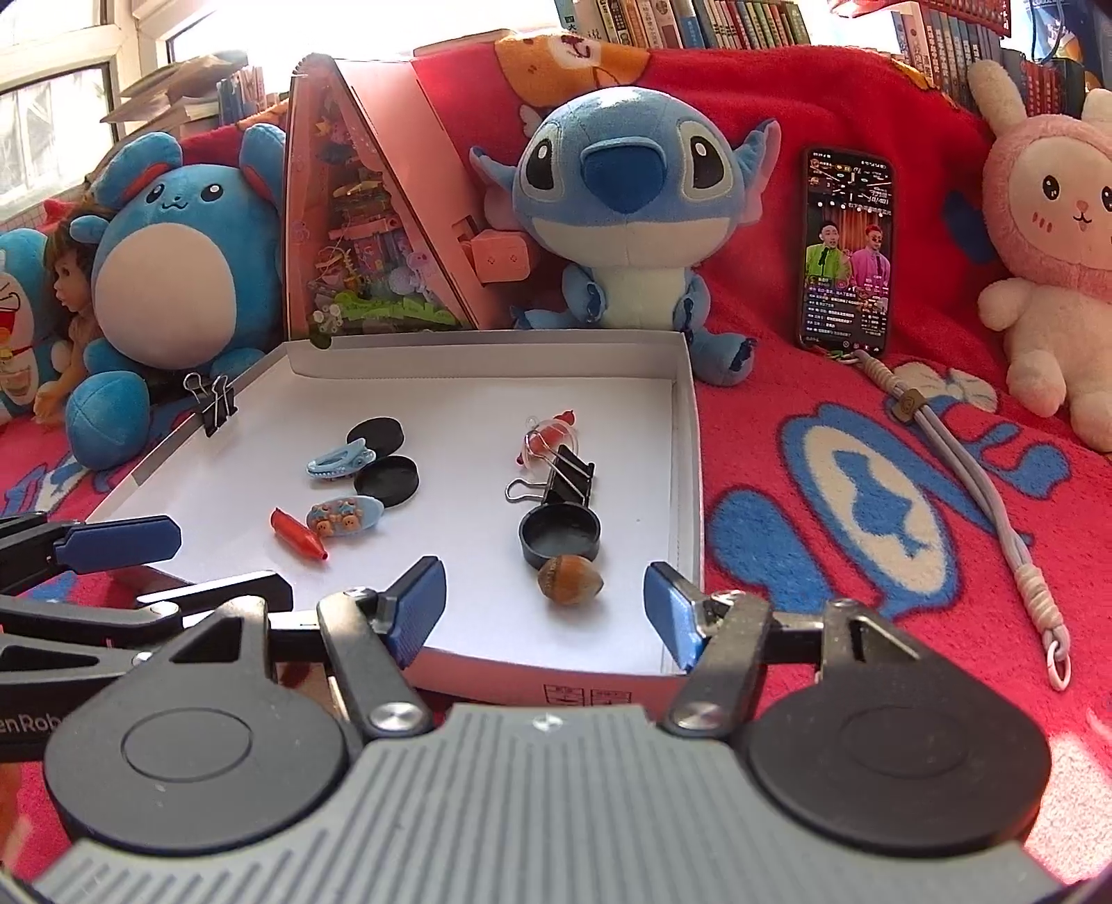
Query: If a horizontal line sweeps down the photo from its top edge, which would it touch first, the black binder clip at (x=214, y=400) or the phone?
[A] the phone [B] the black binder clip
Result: [A]
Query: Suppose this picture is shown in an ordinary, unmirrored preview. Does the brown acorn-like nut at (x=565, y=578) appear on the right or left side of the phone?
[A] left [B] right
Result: [A]
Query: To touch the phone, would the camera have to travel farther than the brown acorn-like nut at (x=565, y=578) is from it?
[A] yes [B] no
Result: [A]
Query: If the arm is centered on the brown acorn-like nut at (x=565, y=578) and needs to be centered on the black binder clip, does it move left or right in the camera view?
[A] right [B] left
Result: [B]
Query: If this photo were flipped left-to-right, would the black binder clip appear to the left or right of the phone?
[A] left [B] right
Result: [B]
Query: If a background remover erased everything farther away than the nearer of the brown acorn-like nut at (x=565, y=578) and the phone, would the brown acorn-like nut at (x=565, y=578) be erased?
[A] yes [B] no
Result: [B]
